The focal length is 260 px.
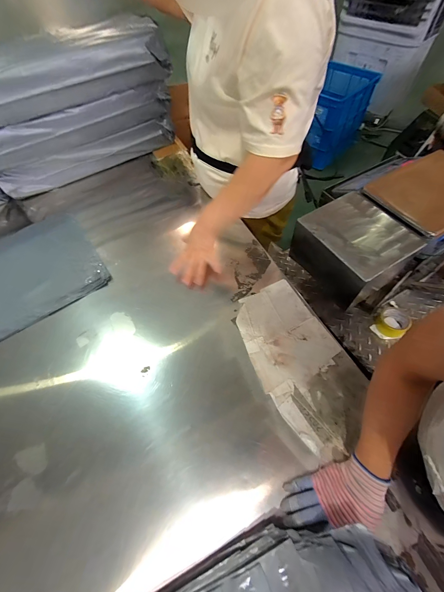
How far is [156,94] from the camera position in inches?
33.66

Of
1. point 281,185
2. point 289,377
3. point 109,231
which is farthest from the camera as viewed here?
point 109,231

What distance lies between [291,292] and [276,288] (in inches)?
1.51

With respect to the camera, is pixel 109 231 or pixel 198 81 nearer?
pixel 198 81

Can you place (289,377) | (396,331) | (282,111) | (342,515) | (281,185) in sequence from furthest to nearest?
1. (396,331)
2. (281,185)
3. (289,377)
4. (282,111)
5. (342,515)

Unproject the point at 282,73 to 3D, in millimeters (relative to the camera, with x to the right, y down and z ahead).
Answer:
(102, -374, 432)

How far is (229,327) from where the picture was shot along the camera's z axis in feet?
1.991

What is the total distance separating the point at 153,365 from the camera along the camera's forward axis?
0.566 metres

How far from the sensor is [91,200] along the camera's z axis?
1.005m

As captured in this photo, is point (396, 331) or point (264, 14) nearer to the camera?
point (264, 14)

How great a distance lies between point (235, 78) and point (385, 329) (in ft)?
2.724

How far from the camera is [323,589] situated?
0.367 metres

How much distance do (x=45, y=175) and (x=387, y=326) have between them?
4.167 ft

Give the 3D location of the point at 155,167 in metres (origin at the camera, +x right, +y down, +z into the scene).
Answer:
(-0.248, -0.478, 0.958)

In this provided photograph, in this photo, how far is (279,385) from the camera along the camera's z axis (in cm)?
53.2

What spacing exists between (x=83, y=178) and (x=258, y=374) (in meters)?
0.942

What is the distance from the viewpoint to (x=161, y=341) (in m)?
0.621

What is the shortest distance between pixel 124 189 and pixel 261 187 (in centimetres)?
72.5

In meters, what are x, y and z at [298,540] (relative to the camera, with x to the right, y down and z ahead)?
(0.113, 0.360, 0.378)

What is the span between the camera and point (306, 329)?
1.947ft

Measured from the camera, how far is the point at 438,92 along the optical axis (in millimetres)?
1490

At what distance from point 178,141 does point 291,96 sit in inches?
28.31
